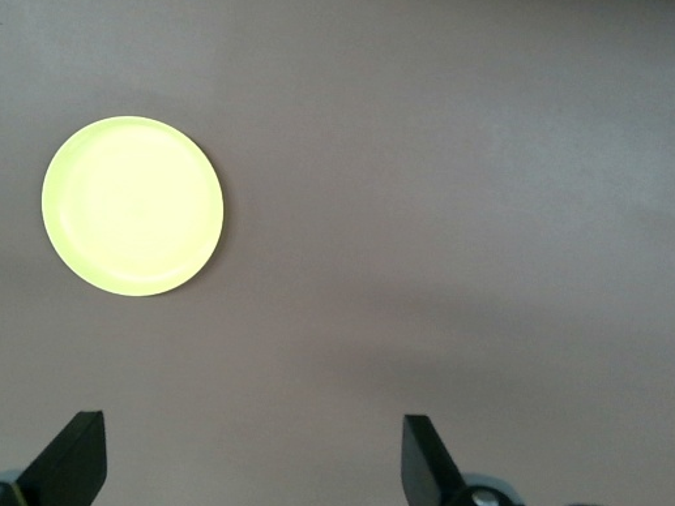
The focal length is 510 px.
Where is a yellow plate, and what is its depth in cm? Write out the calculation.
Position in the image: (131, 202)
Opposite edges: (42, 206), (222, 206)
Span in the image = 222 - 42 = 180 px
Real span: about 18.4 cm
Distance = focal length * real span / span in the image = 510 * 18.4 / 180 = 52.1 cm
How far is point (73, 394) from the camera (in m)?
0.556
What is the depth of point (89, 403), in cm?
55.8
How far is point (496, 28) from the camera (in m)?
0.504
